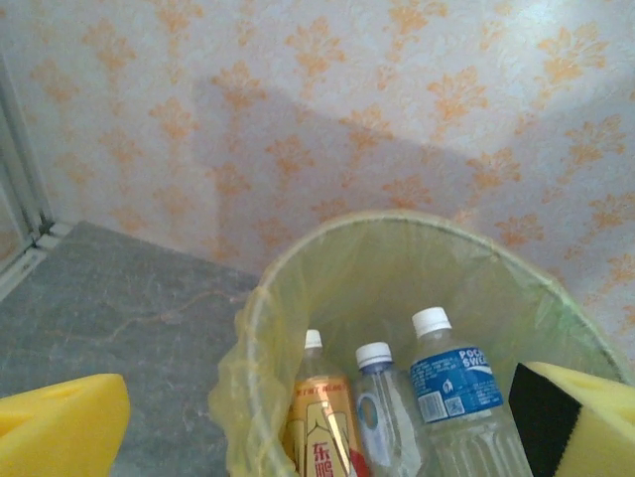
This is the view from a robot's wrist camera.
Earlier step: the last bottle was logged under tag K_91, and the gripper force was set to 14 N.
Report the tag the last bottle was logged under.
K_91
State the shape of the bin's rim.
The bin's rim is round.
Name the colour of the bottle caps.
White
Next, the distance between the orange-labelled bottle at pixel x=319, y=437 and the blue-labelled bottle at pixel x=451, y=383. Use centimetres.
11.2
what depth is the blue-labelled bottle at pixel x=451, y=383 at
Use centimetres.
29.9
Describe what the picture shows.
Three capped plastic bottles stand in a bin lined with a thin yellowish bag, on a grey floor beside a wall with orange-patterned wallpaper, with yellow gripper fingers at the edges.
